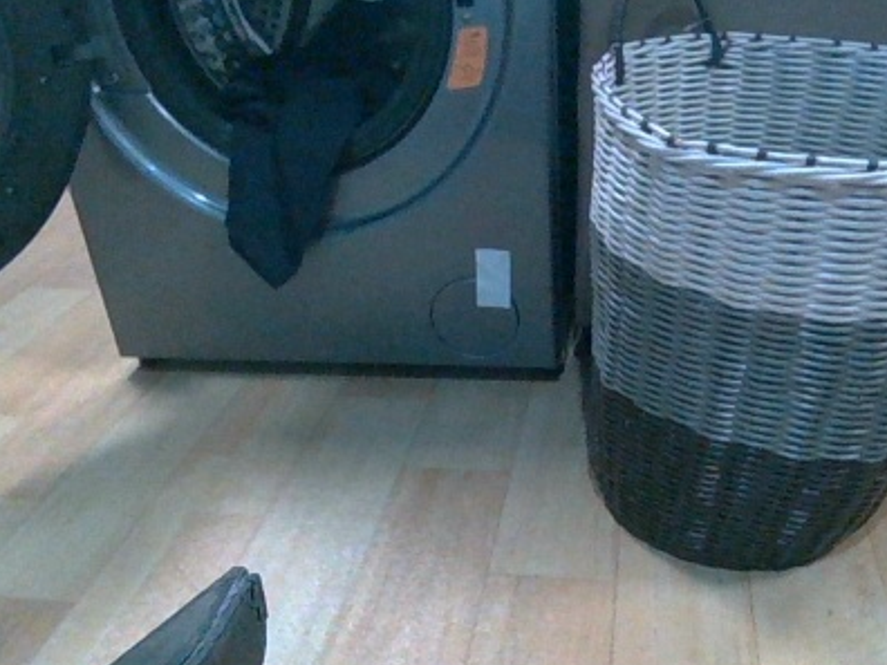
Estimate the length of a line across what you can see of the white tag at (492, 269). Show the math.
Real size ~ 7.4 cm
Opposite edges: (492, 249), (492, 307)
Apparent size = 307 - 249 = 58 px
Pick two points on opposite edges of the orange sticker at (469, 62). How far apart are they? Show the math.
Real size ~ 6.4 cm
Opposite edges: (464, 88), (477, 27)
Apparent size = sqrt((477 - 464)**2 + (88 - 27)**2) = 62 px
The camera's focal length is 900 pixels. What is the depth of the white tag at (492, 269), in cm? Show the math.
Depth = focal length * real size / apparent size = 900 * 7.4 / 58 = 114.8 cm
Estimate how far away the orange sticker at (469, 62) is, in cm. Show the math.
Depth = focal length * real size / apparent size = 900 * 6.4 / 62 = 92.9 cm
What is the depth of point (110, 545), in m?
0.936
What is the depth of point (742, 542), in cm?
85.5
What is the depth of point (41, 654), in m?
0.811
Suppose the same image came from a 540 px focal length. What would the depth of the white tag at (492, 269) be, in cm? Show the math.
Depth = focal length * real size / apparent size = 540 * 7.4 / 58 = 68.9 cm
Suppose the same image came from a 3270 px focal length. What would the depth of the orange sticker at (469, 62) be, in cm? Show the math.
Depth = focal length * real size / apparent size = 3270 * 6.4 / 62 = 337.5 cm
